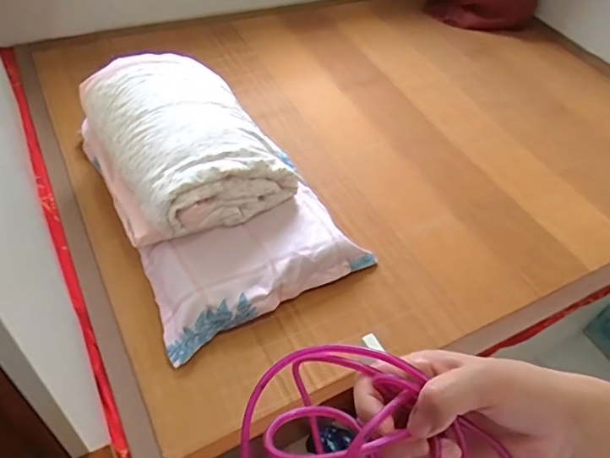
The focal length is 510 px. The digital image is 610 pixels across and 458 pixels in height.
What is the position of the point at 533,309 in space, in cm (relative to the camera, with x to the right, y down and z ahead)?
(54.1, 19.1, 119.6)

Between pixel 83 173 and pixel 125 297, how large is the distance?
0.44 meters

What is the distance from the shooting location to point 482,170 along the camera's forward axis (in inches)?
60.27

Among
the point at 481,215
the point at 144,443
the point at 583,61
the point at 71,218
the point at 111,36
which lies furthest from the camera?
the point at 583,61

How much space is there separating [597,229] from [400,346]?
72.9 centimetres

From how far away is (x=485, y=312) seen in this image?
116.1 centimetres

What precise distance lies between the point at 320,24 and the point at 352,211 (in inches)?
44.49

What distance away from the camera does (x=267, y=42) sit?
191.2cm

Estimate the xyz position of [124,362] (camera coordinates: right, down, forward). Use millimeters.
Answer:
(-344, 254, 963)

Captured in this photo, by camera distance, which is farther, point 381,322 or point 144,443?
point 381,322

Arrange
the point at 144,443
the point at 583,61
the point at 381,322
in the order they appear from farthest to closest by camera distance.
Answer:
the point at 583,61 → the point at 381,322 → the point at 144,443

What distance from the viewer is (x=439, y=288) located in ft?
3.85

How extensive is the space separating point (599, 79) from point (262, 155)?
1598 millimetres

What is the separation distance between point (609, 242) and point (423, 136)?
0.61 meters

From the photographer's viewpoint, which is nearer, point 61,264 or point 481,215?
point 61,264

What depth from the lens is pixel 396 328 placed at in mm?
1086

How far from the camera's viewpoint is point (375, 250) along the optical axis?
1.25 metres

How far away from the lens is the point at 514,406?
0.918 feet

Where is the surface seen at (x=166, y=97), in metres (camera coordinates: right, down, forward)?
(-0.313, -0.297, 1.143)

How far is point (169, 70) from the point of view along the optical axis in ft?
4.07

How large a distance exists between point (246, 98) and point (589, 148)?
1.16 m

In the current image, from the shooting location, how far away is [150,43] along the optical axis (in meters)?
1.83
